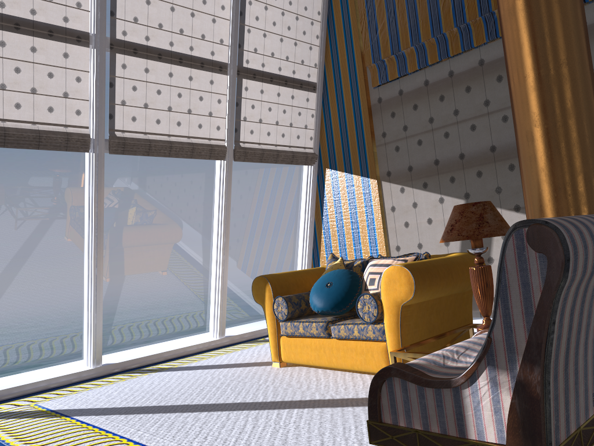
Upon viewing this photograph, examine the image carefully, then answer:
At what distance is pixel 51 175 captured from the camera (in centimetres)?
2507

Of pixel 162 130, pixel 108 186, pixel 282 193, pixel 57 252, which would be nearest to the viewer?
pixel 162 130

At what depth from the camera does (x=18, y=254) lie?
23556mm

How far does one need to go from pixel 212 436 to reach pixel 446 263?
1999 mm

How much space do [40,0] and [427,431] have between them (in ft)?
15.1

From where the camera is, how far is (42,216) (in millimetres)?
24462

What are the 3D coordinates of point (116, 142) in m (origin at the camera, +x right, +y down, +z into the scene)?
(-1.85, -0.83, 4.97)

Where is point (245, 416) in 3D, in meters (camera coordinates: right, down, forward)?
(-0.39, 1.16, 3.20)

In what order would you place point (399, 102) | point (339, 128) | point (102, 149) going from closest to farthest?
1. point (102, 149)
2. point (399, 102)
3. point (339, 128)

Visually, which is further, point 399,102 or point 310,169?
point 310,169

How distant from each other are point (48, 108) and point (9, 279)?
22.0 meters

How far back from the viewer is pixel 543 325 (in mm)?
1445

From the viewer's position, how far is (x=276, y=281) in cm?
461

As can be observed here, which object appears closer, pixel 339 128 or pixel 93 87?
pixel 93 87

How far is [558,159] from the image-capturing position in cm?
309

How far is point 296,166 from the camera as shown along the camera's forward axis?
32600 mm

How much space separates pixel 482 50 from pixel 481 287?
319 centimetres

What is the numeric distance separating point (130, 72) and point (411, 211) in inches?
132

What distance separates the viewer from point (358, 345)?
3830mm

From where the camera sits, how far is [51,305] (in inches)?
960

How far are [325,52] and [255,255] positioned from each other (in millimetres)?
24655

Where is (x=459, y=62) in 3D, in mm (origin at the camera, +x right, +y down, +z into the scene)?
(1610, -1762, 5467)

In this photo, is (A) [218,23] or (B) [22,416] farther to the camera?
(A) [218,23]
